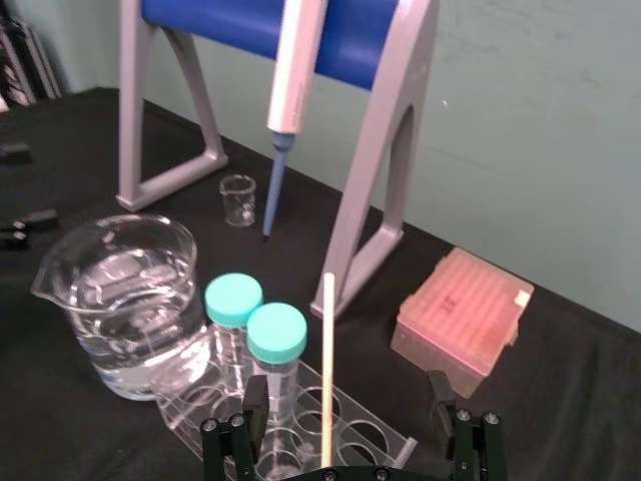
depth to the spot at (475,19)	587 millimetres.
the spot at (224,217) distance from the spot at (423,80)	287 millimetres.
viewer distance to the spot at (546,439)	317 millimetres.
sensor-to-spot at (224,217) distance	489 millimetres.
viewer distance to the spot at (340,359)	356 millimetres.
the spot at (423,80) observed depth	305 millimetres.
3D distance between the spot at (492,407) and the spot at (546,439)	45 millimetres.
distance camera to the spot at (492,407)	334 millimetres.
